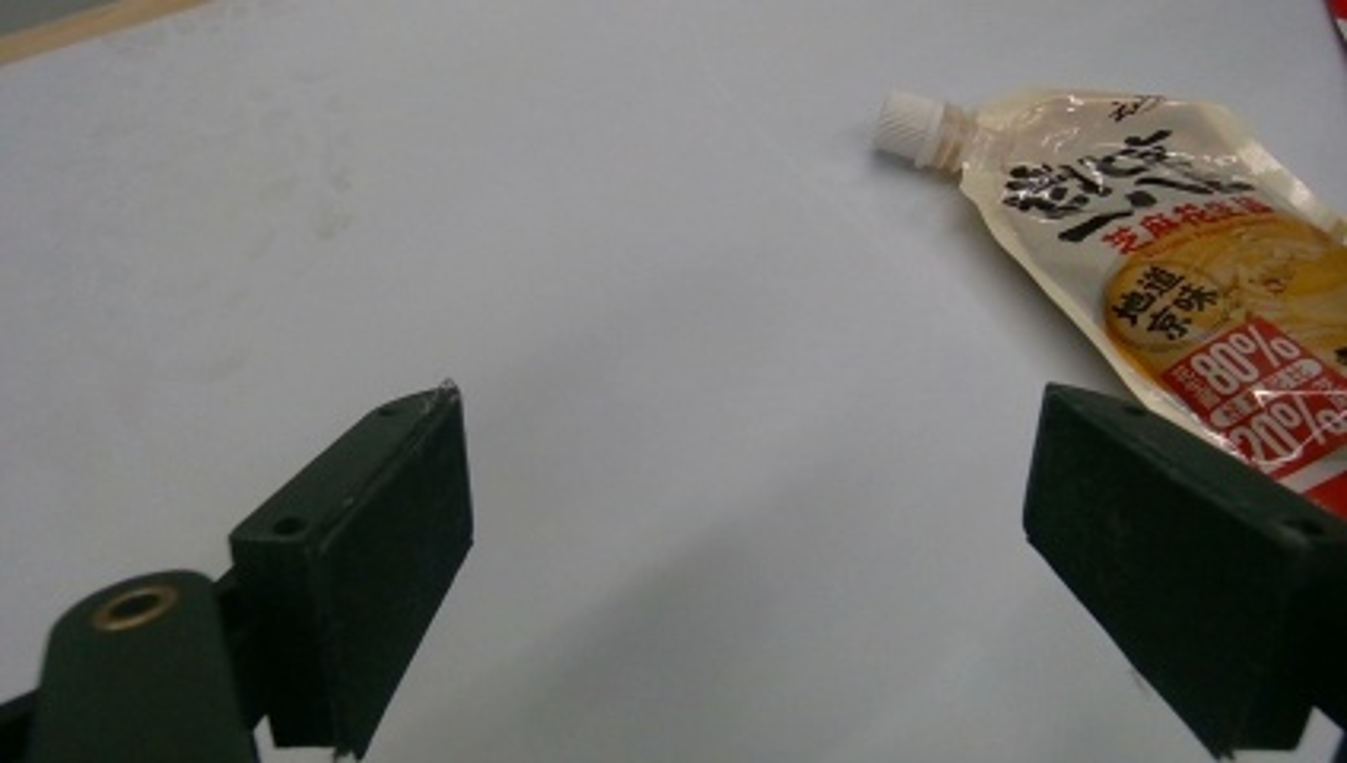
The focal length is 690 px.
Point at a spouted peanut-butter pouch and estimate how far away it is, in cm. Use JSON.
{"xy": [1167, 230], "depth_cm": 16.9}
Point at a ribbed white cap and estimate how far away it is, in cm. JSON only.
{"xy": [913, 112], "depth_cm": 20.1}
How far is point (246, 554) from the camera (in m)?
0.062
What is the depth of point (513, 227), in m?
0.209
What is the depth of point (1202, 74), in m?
0.229
